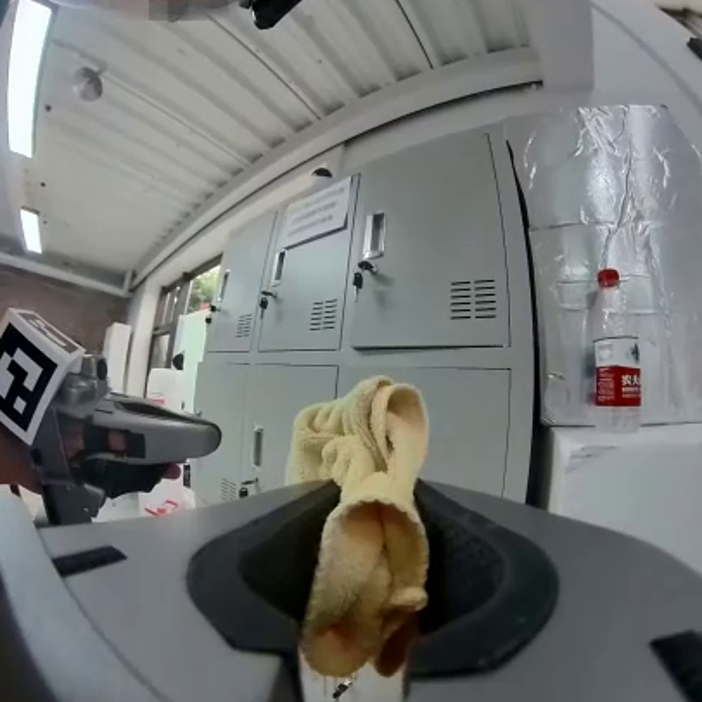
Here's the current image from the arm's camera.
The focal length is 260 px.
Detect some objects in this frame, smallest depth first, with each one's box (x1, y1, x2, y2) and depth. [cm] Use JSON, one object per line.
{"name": "gray metal locker", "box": [337, 368, 510, 496], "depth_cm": 35.3}
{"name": "gray metal locker", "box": [344, 131, 508, 349], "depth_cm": 42.3}
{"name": "gray metal locker", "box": [242, 365, 337, 491], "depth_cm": 56.0}
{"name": "gray metal locker", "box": [258, 178, 358, 351], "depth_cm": 56.6}
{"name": "gray metal locker", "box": [192, 360, 249, 505], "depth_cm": 67.1}
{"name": "gray metal locker", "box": [206, 213, 277, 353], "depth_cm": 73.4}

